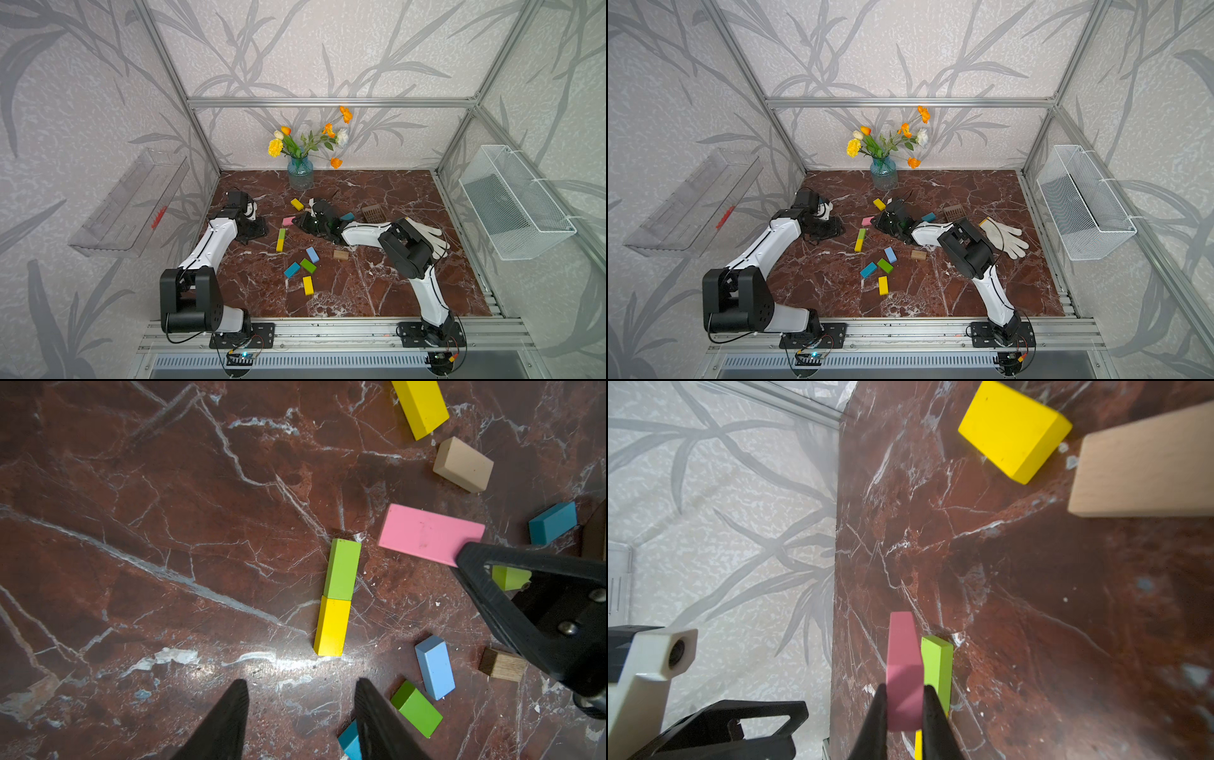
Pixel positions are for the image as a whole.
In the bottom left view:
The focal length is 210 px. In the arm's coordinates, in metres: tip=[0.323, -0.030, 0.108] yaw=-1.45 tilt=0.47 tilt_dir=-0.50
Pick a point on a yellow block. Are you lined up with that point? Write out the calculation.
Yellow block: pixel (331, 625)
Where the gripper would land: (270, 620)
Gap right in the image ≈ 0.053 m
Gap up in the image ≈ -0.004 m
Image right, in the arm's axes = (cos(yaw), sin(yaw)) = (cos(-1.45), sin(-1.45)) = (0.121, -0.993)
Image up, in the arm's axes = (-sin(yaw), cos(yaw)) = (0.993, 0.121)
Move = gap right × image right + gap up × image up = 0.053 × (0.121, -0.993) + (-0.004) × (0.993, 0.121) = (0.002, -0.053) m
New position = tip + move = (0.323, -0.030) + (0.002, -0.053) = (0.325, -0.083) m
Length of the move = √(0.002² + (-0.053)²) = 0.053 m
Lined up (within 0.02 m)? 0.053 ≥ 0.02, so no
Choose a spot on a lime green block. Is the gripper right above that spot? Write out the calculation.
Lime green block: pixel (342, 569)
Where the gripper would land: (270, 620)
Gap right in the image ≈ 0.062 m
Gap up in the image ≈ 0.042 m
Image right, in the arm's axes = (cos(yaw), sin(yaw)) = (cos(-1.45), sin(-1.45)) = (0.121, -0.993)
Image up, in the arm's axes = (-sin(yaw), cos(yaw)) = (0.993, 0.121)
Move = gap right × image right + gap up × image up = 0.062 × (0.121, -0.993) + 0.042 × (0.993, 0.121) = (0.049, -0.056) m
New position = tip + move = (0.323, -0.030) + (0.049, -0.056) = (0.372, -0.086) m
Length of the move = √(0.049² + (-0.056)²) = 0.074 m
Lined up (within 0.02 m)? 0.074 ≥ 0.02, so no
